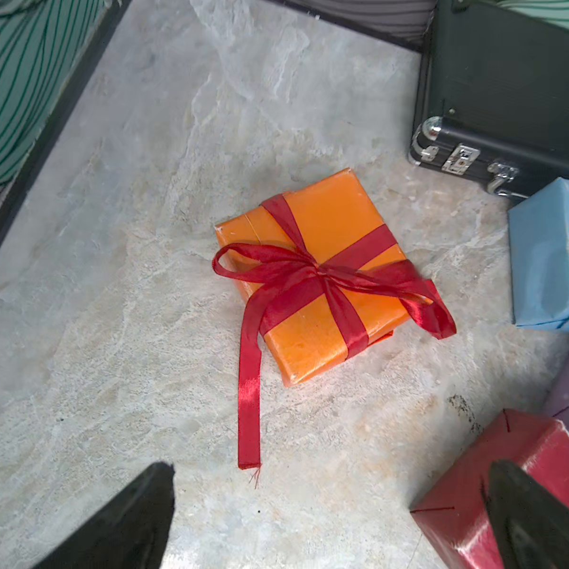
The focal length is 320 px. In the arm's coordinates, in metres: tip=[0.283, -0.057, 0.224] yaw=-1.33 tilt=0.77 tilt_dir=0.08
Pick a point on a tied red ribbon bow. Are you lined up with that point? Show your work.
Tied red ribbon bow: pixel (293, 279)
Where the gripper would land if lowered vertically: (295, 416)
Error right in the image ≈ -0.008 m
Error up in the image ≈ 0.100 m
Image right, in the arm's axes = (cos(yaw), sin(yaw)) = (cos(-1.33), sin(-1.33)) = (0.238, -0.971)
Image up, in the arm's axes = (-sin(yaw), cos(yaw)) = (0.971, 0.238)
Move = error right * image right + error up * image up = -0.008 * (0.238, -0.971) + 0.100 * (0.971, 0.238) = (0.095, 0.032) m
Goal = tip + move = (0.283, -0.057) + (0.095, 0.032) = (0.378, -0.025) m
Length of the move = sqrt(0.095^2 + 0.032^2) = 0.100 m
Lined up (within 0.02 m)? 0.100 >= 0.02, so no
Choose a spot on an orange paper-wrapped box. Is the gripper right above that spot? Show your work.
Orange paper-wrapped box: pixel (322, 269)
Where the gripper would land if lowered vertically: (295, 416)
Error right in the image ≈ 0.014 m
Error up in the image ≈ 0.109 m
Image right, in the arm's axes = (cos(yaw), sin(yaw)) = (cos(-1.33), sin(-1.33)) = (0.238, -0.971)
Image up, in the arm's axes = (-sin(yaw), cos(yaw)) = (0.971, 0.238)
Move = error right * image right + error up * image up = 0.014 * (0.238, -0.971) + 0.109 * (0.971, 0.238) = (0.109, 0.012) m
Goal = tip + move = (0.283, -0.057) + (0.109, 0.012) = (0.392, -0.045) m
Length of the move = sqrt(0.109^2 + 0.012^2) = 0.110 m
Lined up (within 0.02 m)? 0.110 >= 0.02, so no
